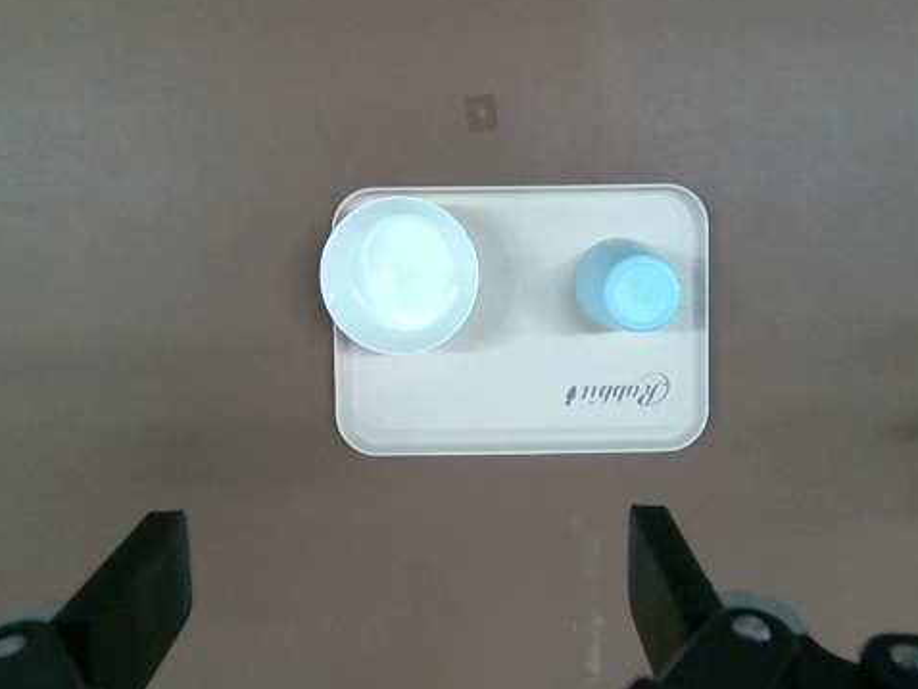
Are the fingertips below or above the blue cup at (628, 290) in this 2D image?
Below.
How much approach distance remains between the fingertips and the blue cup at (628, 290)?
Approximately 0.367 m.
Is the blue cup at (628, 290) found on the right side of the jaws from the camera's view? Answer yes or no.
Yes.
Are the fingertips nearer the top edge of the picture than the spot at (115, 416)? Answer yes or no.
No.
